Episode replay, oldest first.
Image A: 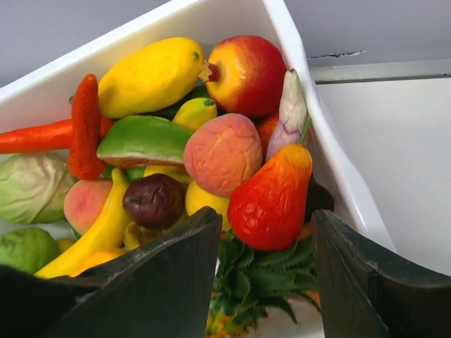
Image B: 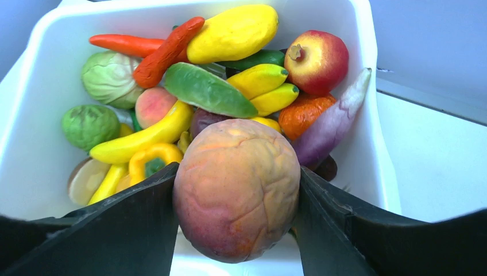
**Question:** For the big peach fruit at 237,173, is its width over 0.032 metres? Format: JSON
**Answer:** {"answer": true}

